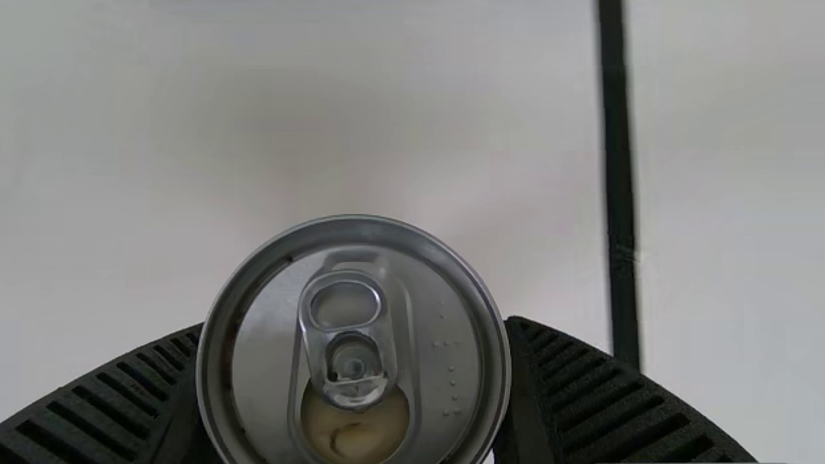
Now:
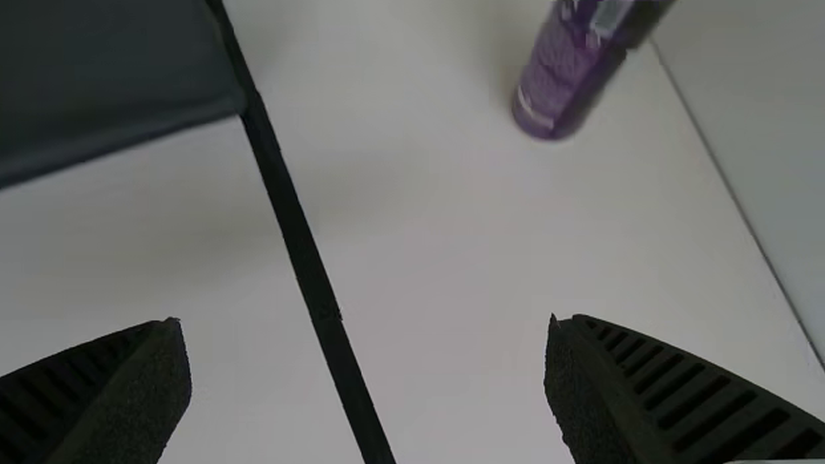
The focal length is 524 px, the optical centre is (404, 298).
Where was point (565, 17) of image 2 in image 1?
out of view
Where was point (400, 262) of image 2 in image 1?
[720, 218]
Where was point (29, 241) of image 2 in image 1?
[351, 65]
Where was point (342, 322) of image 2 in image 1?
[640, 254]
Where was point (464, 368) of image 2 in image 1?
[751, 353]
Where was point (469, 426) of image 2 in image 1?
[737, 413]
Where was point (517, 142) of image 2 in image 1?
out of view
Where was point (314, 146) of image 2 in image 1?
[667, 61]
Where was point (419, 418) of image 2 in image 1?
[688, 386]
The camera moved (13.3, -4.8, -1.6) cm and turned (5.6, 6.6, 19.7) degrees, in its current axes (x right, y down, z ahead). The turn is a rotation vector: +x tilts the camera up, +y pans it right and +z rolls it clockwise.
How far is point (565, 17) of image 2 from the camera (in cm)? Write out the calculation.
Same point in image 1: out of view, so can't triangulate
Depth by eye: about 28.6 cm
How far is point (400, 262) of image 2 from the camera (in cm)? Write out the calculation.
Same point in image 1: (720, 218)
Lens distortion: small
Without the rotation = (720, 218) rotated by (-5.6, -6.6, -19.7) degrees = (606, 188)
Parallax in x = 606 - 400 = 206 px
Pixels from centre = 606 - 404 = 202 px
Depth = (focal length * move right - pixels from centre * move ahead) / parallax = (524 * 13.3 - 202 * (-1.6)) / 206 = (6969.2 - (-323.2)) / 206 = 7292.4 / 206 = 35.4 cm
